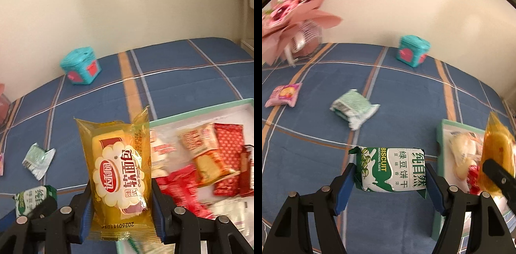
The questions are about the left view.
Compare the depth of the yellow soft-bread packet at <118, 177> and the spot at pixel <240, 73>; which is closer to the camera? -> the yellow soft-bread packet at <118, 177>
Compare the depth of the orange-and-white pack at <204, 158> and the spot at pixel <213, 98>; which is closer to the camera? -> the orange-and-white pack at <204, 158>
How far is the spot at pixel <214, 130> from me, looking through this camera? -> 220 millimeters
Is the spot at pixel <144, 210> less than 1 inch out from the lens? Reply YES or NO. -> NO
